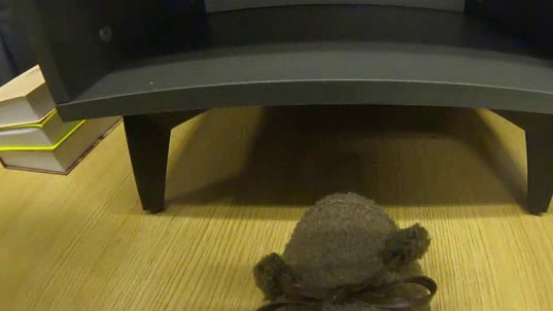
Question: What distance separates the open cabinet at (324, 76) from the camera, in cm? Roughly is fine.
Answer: Approx. 15 centimeters.

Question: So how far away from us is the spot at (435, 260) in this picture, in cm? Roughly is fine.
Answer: Approx. 19 centimeters.

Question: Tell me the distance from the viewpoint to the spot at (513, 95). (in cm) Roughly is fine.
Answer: Approx. 13 centimeters.

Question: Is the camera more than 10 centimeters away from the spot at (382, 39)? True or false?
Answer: True.

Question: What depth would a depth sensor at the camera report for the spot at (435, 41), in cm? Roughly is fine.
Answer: Approx. 20 centimeters.

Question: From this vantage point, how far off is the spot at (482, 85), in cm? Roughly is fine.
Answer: Approx. 13 centimeters.

